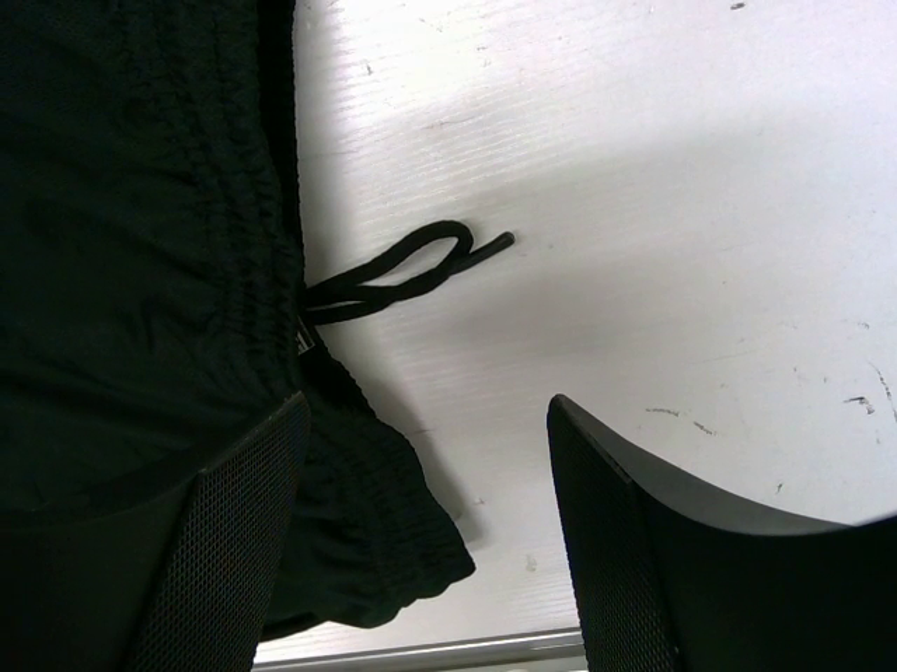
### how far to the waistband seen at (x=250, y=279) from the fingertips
Something like 0.102 m.

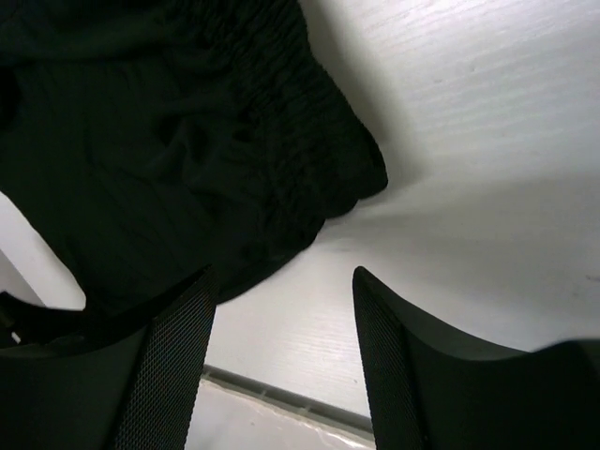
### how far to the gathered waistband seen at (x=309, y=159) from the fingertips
Something like 0.046 m.

